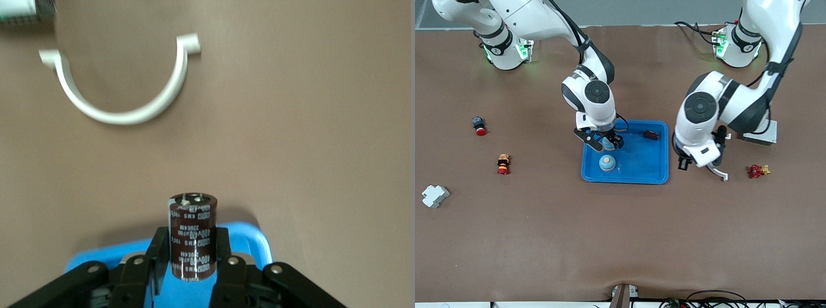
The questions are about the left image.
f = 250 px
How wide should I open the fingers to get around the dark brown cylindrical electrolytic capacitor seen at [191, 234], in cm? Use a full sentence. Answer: In reality, the dark brown cylindrical electrolytic capacitor seen at [191, 234] is 2.6 cm wide.
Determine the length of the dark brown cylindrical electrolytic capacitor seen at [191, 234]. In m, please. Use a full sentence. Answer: The real-world length of the dark brown cylindrical electrolytic capacitor seen at [191, 234] comes to approximately 0.049 m.
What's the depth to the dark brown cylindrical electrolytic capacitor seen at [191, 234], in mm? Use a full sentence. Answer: Relative to the camera, the dark brown cylindrical electrolytic capacitor seen at [191, 234] sits at a depth of 136 mm.
